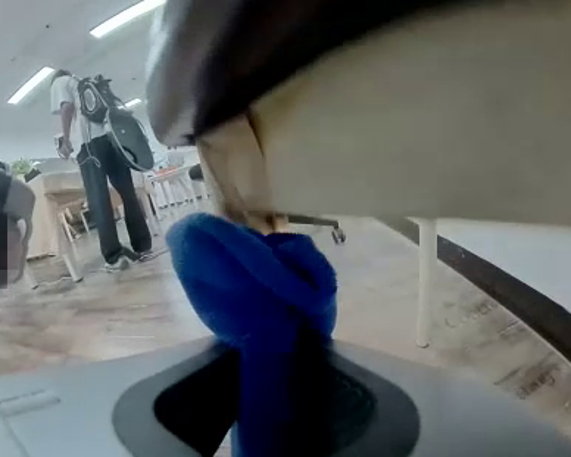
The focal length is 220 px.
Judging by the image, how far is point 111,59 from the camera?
3.01 meters

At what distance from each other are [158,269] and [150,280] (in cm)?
16.0

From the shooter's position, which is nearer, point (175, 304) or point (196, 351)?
point (196, 351)

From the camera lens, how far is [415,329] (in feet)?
1.39

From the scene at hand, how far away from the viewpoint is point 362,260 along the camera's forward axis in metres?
0.79

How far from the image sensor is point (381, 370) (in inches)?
2.83

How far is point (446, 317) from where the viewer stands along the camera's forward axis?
426 millimetres

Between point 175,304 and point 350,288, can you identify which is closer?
point 350,288

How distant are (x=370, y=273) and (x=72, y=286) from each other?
1717 millimetres

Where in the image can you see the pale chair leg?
(233, 170)

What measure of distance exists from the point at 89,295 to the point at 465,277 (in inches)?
63.70

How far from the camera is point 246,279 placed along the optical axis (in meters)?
0.09

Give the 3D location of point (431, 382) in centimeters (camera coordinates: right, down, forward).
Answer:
(5.2, 5.3, 6.1)

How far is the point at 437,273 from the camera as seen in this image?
0.59 metres

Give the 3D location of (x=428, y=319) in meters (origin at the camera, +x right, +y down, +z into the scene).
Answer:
(0.265, 0.166, 0.359)

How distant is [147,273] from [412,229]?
1321 mm

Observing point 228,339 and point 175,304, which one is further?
point 175,304

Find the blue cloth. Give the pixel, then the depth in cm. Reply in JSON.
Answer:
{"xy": [252, 286], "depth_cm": 9.1}

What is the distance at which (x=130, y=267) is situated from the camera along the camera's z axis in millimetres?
1274
